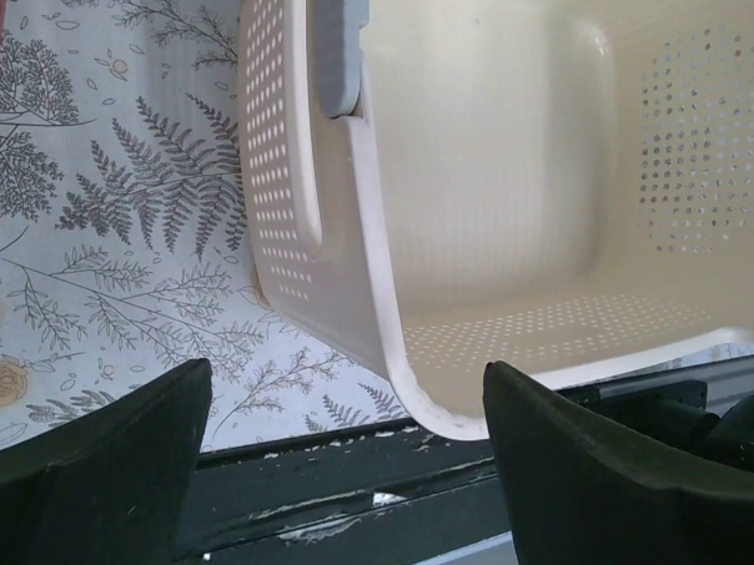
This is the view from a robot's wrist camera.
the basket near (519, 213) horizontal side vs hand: right
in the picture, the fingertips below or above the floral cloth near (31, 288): below
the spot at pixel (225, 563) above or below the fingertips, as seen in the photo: below
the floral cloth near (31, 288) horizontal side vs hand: left
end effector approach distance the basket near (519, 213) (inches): 11
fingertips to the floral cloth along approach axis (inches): 5
